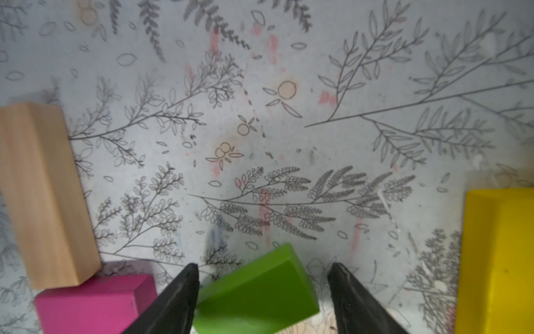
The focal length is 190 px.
Should the hand be moved left or right to match up with the pink block seen at (99, 306)? Tell me briefly.
Left, I think.

the 3d offset from hand to the green block seen at (264, 297) in hand frame
Give it in centimetres. Answer in a sentence.
I'd say 0.1cm to the left, 0.2cm down and 0.9cm back.

